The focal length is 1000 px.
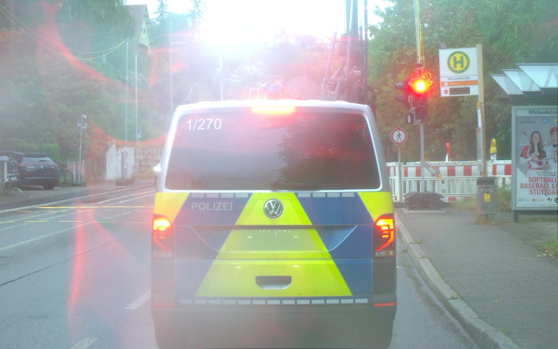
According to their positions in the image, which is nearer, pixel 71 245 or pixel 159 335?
pixel 159 335

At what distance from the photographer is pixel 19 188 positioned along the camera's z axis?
3250 centimetres

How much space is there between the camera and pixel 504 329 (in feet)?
27.2

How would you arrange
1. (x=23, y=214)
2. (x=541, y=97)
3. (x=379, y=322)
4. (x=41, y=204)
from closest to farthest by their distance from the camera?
(x=379, y=322), (x=541, y=97), (x=23, y=214), (x=41, y=204)

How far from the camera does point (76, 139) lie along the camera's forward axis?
42368 mm

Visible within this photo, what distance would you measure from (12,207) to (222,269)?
66.1 ft

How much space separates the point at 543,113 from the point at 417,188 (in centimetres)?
764

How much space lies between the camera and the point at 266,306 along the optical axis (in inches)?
274

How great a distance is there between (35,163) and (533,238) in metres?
24.2

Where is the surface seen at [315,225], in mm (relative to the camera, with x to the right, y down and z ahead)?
(271, 382, 6998)

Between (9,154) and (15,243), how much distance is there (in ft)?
61.5

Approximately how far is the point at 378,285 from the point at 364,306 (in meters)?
0.18

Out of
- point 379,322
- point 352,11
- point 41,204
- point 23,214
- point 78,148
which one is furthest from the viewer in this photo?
point 352,11

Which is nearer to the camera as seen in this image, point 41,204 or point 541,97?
point 541,97

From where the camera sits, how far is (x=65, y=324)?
353 inches

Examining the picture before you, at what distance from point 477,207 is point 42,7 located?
92.5 feet

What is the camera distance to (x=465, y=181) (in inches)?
945

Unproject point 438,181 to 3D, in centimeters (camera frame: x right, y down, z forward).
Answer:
(392, 24, 2417)

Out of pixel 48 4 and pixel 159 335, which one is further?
pixel 48 4

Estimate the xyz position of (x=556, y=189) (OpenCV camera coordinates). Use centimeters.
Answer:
(532, 36, 1899)

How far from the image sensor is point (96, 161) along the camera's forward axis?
4314 cm

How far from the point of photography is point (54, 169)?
36.7 meters

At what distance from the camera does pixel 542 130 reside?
18.9 m
